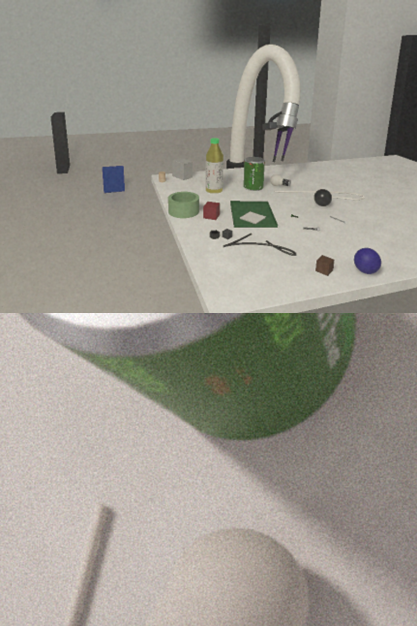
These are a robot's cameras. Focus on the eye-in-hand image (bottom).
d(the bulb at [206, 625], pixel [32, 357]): 13.8 centimetres
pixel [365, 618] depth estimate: 19.4 centimetres
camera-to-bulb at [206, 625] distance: 16.4 centimetres
